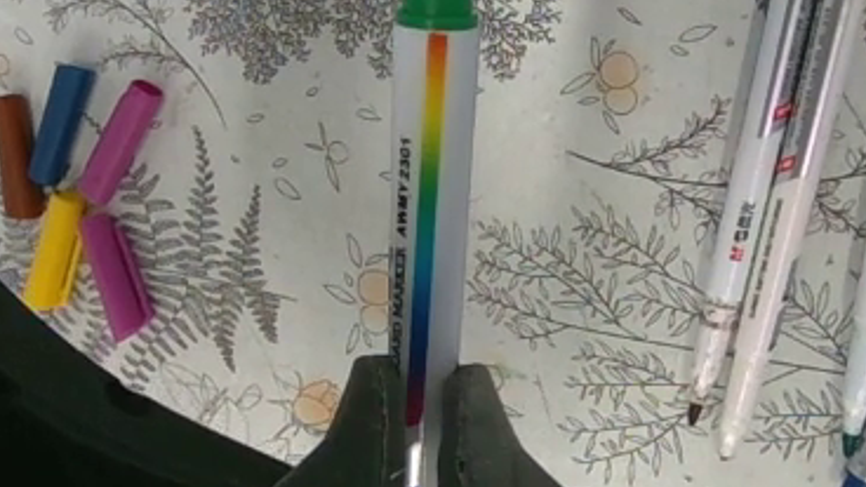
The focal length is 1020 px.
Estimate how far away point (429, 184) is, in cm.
11.6
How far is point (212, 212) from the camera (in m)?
0.321
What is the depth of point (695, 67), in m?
0.259
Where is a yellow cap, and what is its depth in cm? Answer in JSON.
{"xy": [55, 267], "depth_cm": 33.8}
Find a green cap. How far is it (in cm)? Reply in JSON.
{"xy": [436, 8], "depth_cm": 10.8}
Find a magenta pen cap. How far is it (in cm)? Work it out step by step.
Position in the image: (137, 107)
Endpoints: (90, 204), (148, 83)
Size in the image = √((148 − 90)² + (204 − 83)²) = 134 px
Physical size ≈ 4.4 cm
Depth = focal length × physical size / size in the image = 1020 × 4.4 / 134 = 33.5 cm
